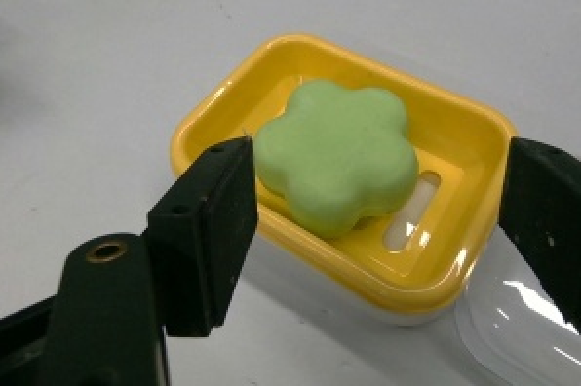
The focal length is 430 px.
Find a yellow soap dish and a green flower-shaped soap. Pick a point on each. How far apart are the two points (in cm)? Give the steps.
Yellow soap dish: pixel (420, 264), depth ≈ 16.8 cm
Green flower-shaped soap: pixel (336, 160), depth ≈ 15.4 cm
Offset across the image ≈ 5.3 cm
Depth offset = 16.8 − 15.4 = 1.4 cm
Total distance = √(offset across the image² + depth offset²) = √(5.3² + 1.4²) = 5.5 cm
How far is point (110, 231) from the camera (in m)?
0.195
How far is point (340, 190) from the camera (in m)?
0.150
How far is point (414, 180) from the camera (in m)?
0.160
